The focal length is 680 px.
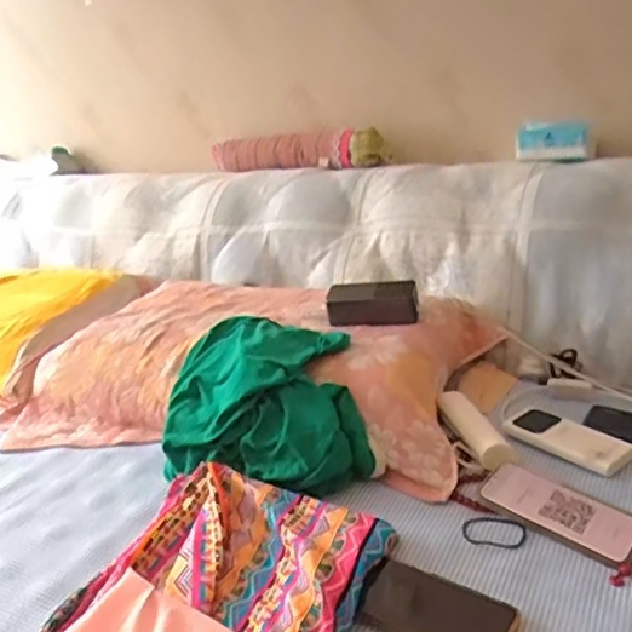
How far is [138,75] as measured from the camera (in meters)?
1.664

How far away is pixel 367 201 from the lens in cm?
124.9

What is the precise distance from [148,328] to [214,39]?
791 mm

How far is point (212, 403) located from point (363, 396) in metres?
0.192

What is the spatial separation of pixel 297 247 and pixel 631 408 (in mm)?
625

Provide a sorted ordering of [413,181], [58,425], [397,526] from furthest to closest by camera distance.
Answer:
[413,181], [58,425], [397,526]

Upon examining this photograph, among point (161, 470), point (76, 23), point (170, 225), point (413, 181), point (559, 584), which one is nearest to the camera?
point (559, 584)

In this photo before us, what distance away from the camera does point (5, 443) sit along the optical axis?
986 mm

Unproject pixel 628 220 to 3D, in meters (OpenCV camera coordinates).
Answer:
(0.460, -0.140, 0.996)

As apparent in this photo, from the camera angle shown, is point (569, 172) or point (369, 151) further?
point (369, 151)

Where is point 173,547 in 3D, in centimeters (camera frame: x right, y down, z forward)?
(-14.9, 24.3, 71.0)

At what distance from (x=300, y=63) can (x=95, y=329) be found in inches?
31.47

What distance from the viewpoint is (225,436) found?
81.0cm

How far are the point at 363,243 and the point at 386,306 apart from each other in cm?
24.4

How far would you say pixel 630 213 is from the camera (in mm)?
1027

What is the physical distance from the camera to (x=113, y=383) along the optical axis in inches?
39.85

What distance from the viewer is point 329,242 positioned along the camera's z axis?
4.085 ft

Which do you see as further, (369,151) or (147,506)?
(369,151)

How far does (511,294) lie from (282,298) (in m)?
0.369

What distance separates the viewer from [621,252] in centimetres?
103.3

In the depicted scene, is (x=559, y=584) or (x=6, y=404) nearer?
(x=559, y=584)

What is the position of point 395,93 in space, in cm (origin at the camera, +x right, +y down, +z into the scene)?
(17.3, -48.5, 147.4)

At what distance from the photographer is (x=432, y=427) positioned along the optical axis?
0.838 m
